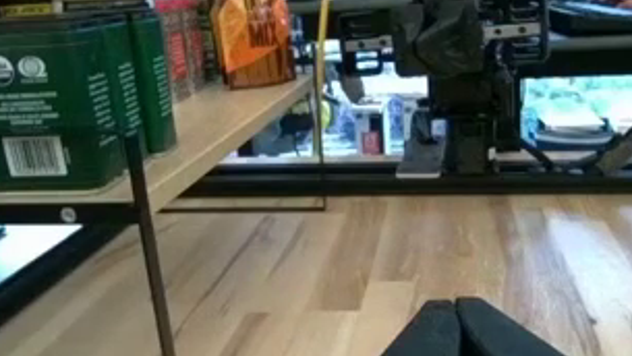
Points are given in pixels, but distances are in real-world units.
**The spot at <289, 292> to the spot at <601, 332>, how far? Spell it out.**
two hundred forty-four millimetres

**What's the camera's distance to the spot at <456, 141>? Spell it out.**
seven hundred forty-three millimetres

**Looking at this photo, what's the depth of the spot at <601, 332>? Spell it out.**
four hundred forty-six millimetres

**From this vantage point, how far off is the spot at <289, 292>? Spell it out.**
five hundred fifty millimetres

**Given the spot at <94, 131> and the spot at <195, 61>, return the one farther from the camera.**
the spot at <195, 61>

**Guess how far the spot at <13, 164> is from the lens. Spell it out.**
three hundred thirty-one millimetres

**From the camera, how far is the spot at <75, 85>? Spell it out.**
three hundred seventeen millimetres

